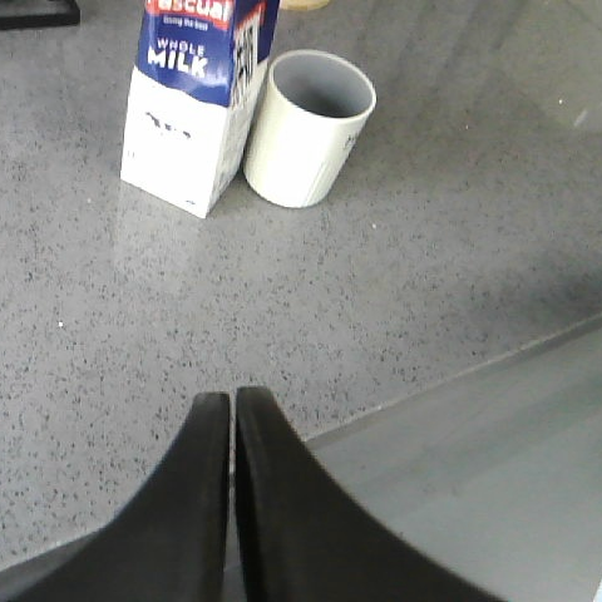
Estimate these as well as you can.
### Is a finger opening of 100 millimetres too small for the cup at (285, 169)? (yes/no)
no

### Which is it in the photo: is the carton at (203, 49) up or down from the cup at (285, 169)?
up

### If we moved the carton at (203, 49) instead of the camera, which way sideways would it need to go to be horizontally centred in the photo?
right

